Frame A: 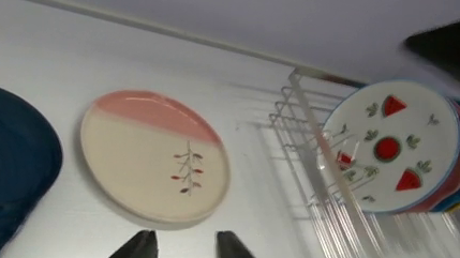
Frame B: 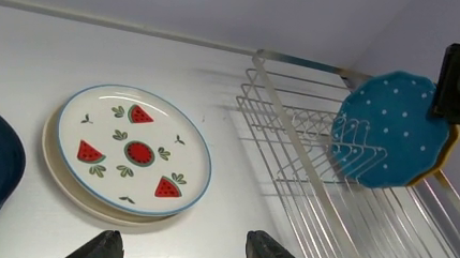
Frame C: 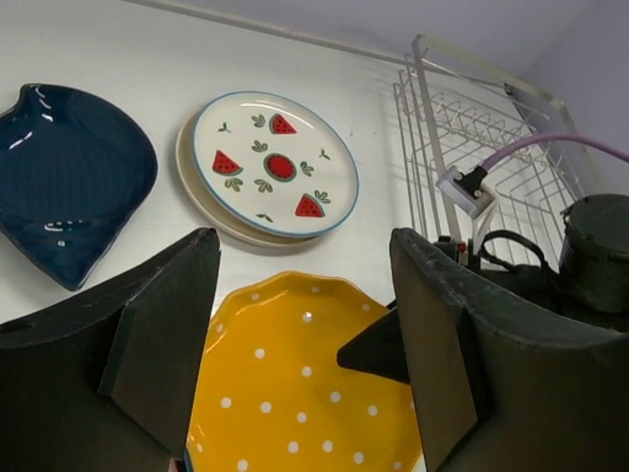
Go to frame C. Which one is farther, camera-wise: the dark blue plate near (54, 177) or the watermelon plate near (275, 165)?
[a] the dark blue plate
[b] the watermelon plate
b

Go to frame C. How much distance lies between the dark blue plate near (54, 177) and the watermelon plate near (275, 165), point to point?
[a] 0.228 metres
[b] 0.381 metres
a

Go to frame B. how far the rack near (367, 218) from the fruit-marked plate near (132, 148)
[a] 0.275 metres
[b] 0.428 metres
b

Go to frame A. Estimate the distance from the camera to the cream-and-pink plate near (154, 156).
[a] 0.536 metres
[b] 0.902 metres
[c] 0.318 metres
a

